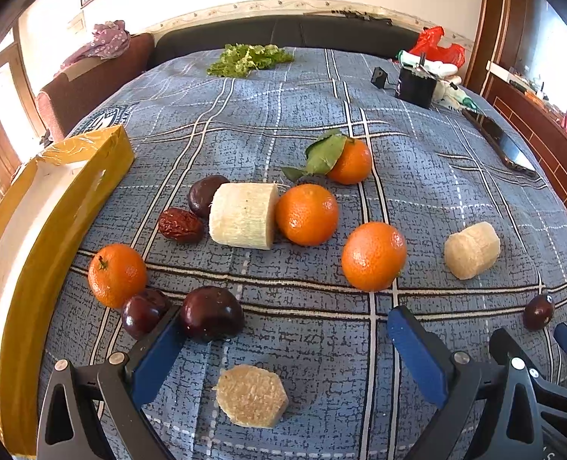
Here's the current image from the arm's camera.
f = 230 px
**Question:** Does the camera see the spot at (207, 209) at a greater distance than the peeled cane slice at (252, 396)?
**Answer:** yes

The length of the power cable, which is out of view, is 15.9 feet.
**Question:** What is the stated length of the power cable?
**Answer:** 15.9 feet

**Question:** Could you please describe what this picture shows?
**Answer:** The picture shows a robotic gripper above a cloth-covered table on which small orange citrus fruits, dark round fruits and pale cut chunks are scattered beside a yellow-edged tray.

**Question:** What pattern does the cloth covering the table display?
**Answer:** The cloth displays a plaid pattern of crossing pale lines.

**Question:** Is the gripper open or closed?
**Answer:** It is open.

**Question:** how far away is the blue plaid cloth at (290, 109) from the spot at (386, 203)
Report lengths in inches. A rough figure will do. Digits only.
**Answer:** 6

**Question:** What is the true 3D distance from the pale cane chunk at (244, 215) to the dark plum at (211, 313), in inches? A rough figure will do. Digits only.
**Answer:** 2

